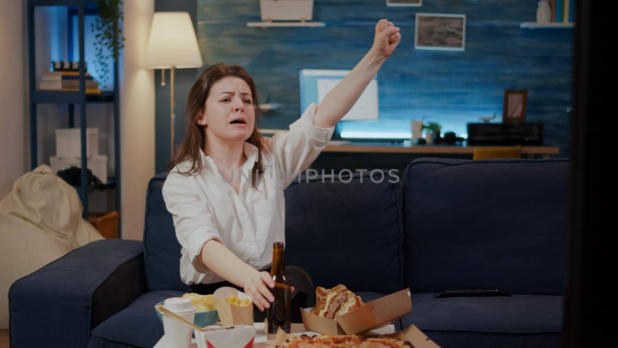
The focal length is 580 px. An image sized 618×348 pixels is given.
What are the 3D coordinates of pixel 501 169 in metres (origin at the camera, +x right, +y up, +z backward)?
(0.72, 0.02, -2.18)

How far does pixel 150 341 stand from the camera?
5.49 feet

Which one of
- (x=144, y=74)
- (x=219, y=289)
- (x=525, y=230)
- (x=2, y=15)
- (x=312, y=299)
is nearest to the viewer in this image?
(x=219, y=289)

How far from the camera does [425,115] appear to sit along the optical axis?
4.89m

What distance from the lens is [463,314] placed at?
1812 mm

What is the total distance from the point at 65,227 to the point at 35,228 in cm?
22

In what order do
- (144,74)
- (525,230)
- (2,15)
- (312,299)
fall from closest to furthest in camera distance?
(312,299), (525,230), (2,15), (144,74)

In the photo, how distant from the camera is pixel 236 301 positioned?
1219mm

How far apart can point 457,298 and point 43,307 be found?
133 centimetres

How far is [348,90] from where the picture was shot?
1.66 metres

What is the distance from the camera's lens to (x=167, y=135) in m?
5.04

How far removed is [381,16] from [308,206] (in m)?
3.04

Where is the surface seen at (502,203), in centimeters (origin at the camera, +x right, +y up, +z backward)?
(71, -11, -214)

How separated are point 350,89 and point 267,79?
10.8ft

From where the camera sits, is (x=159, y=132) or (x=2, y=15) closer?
(x=2, y=15)

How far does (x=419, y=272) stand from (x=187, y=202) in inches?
37.8

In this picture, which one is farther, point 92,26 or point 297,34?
point 297,34

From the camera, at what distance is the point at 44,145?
3.83 m

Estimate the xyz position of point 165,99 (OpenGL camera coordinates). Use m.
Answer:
(-1.23, 0.64, -5.01)

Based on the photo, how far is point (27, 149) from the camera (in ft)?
12.0

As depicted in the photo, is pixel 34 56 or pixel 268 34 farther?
pixel 268 34

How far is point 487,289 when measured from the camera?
82.4 inches

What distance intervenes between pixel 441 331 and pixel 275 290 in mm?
711
